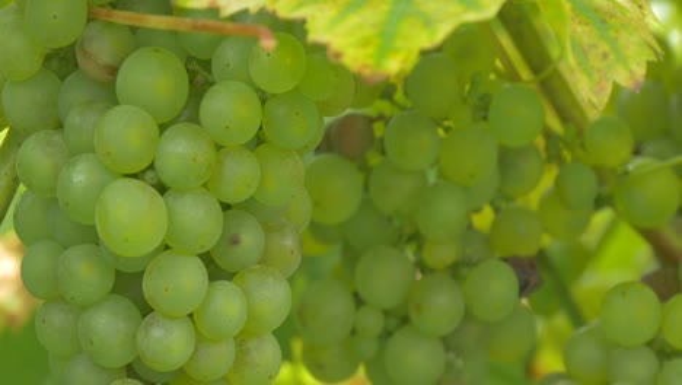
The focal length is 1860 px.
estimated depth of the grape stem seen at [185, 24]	39.0 cm.
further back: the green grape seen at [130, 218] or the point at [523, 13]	The point at [523, 13].
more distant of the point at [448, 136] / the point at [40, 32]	The point at [448, 136].
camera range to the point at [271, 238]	42.6 cm.
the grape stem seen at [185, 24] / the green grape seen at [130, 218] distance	4.2 cm.
